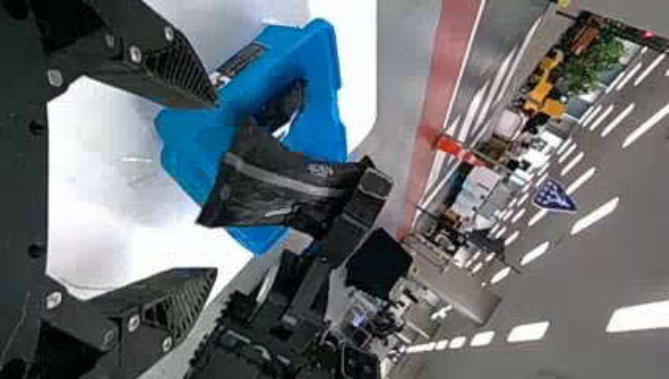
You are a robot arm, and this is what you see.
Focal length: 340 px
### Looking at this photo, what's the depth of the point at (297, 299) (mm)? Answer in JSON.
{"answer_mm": 280}

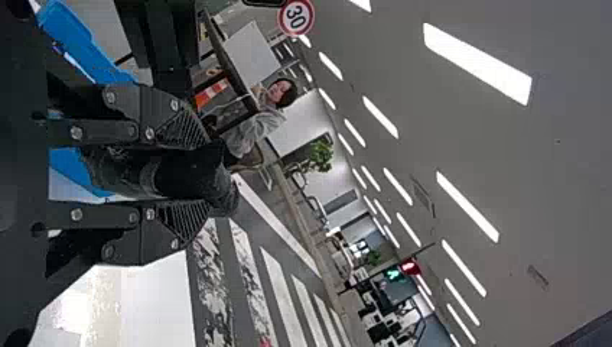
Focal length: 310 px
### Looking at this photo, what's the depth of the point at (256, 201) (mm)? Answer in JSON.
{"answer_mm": 5070}

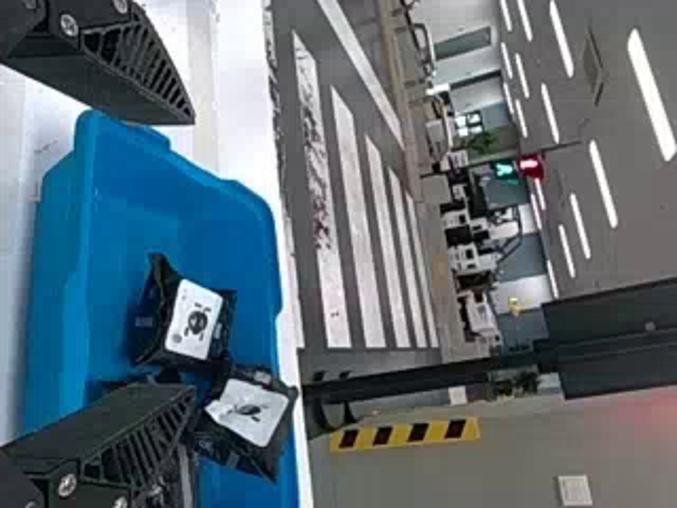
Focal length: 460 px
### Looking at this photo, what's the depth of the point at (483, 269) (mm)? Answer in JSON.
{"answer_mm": 9976}

